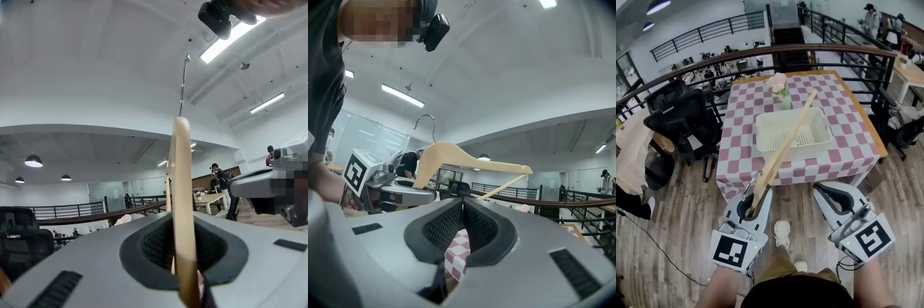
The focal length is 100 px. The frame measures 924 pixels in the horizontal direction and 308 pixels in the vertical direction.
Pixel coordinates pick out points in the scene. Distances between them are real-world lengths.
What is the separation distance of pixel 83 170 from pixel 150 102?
4.979 m

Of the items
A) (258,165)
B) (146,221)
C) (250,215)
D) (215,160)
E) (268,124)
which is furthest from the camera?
(215,160)

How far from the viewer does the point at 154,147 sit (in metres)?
5.339

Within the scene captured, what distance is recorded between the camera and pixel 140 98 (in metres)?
2.073

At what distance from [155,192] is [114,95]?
5583 millimetres

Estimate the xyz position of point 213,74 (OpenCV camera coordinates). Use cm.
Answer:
(140.3, -208.4, 202.7)

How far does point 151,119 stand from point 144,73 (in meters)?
1.272

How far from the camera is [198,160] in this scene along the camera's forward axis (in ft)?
18.127

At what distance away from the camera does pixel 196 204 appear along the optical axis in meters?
1.989

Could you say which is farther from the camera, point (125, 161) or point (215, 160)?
point (125, 161)

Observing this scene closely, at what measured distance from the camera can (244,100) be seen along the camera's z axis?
8.265 ft

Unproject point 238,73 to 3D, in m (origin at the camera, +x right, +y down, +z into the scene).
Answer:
(2.047, -2.172, 1.776)

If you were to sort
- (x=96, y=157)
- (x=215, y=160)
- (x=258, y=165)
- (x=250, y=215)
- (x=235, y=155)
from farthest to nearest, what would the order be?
(x=96, y=157) → (x=215, y=160) → (x=235, y=155) → (x=258, y=165) → (x=250, y=215)

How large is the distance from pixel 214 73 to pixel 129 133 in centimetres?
255.3

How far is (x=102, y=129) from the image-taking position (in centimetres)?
156.8

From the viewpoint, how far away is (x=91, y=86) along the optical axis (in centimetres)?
167.8

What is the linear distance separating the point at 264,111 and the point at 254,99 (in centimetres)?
78.9

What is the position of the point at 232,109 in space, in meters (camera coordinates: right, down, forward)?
(2.772, -1.699, 2.999)

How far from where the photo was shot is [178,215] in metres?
0.067

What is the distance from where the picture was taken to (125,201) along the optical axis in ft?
19.408

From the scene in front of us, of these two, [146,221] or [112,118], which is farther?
[112,118]

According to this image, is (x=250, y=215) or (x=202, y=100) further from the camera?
(x=202, y=100)

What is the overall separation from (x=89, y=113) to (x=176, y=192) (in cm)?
187.7
